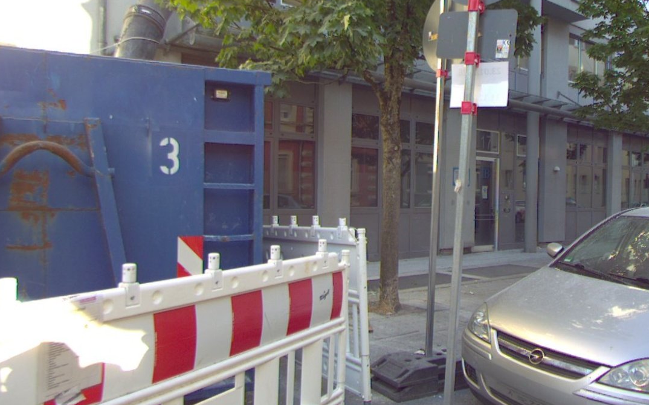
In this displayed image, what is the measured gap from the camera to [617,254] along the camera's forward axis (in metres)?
4.10

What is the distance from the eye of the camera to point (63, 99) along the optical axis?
3.37m

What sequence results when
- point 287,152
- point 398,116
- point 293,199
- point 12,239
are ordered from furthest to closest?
point 287,152 > point 398,116 > point 293,199 > point 12,239

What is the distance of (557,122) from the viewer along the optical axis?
16.0m

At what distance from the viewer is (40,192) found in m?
3.34

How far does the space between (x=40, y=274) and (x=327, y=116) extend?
27.6 feet

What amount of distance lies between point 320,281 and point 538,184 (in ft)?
29.9

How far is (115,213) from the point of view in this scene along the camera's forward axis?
3295 mm

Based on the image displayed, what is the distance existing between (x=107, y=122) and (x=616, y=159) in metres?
17.9

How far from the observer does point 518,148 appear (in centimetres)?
1745

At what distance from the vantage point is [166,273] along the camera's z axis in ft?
11.7

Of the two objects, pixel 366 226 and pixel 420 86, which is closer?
pixel 366 226

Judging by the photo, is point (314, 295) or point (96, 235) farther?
point (314, 295)

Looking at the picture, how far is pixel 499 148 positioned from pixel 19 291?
16081mm

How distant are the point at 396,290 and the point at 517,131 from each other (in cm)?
832

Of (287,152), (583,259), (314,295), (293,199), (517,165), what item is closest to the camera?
(583,259)

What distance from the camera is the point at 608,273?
3.92 m

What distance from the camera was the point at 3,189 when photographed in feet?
10.7

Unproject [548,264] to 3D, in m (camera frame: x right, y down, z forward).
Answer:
(1.68, 0.44, 4.32)

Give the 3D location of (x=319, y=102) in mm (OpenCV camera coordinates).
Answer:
(-56, -1808, 11411)

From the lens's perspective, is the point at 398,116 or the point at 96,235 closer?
the point at 96,235

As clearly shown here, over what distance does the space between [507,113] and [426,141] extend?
103 inches

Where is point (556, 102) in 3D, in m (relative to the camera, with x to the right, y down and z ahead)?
(5.74, -2.37, 14.22)
